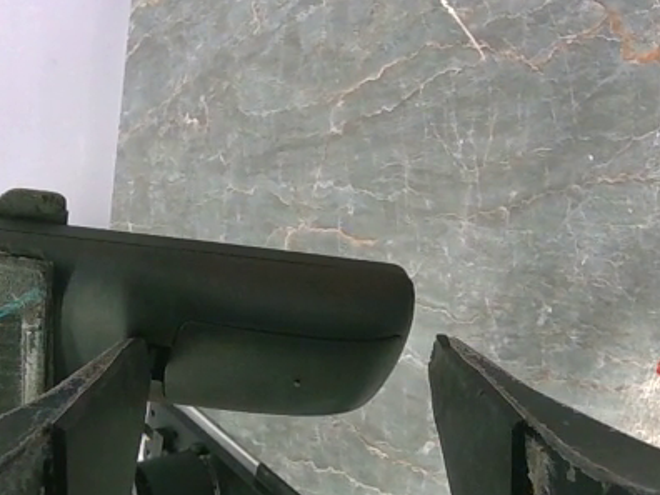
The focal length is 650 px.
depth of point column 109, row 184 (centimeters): 69.5
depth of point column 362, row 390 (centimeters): 16.6
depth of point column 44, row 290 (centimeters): 12.8
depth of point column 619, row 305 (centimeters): 28.1
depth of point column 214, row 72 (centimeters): 50.1
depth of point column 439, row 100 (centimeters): 34.9
